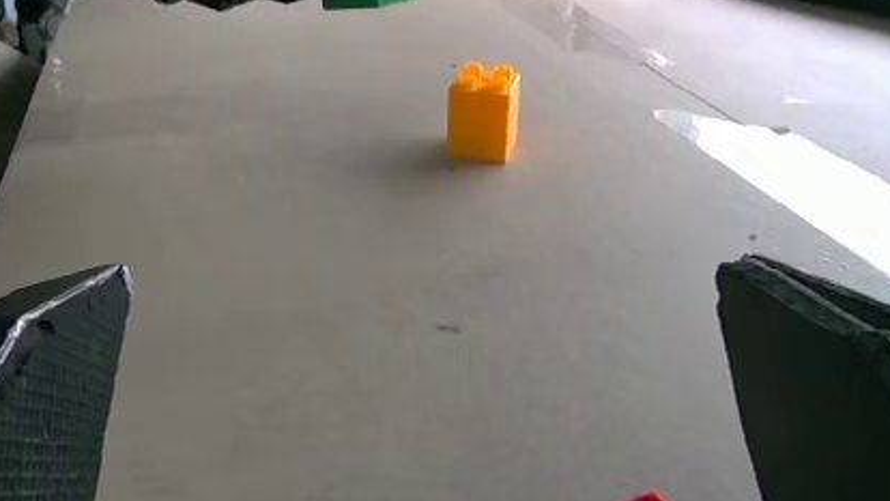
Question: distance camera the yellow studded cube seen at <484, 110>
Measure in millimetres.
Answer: 409mm.

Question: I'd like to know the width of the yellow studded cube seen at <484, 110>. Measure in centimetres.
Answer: 3.4cm.

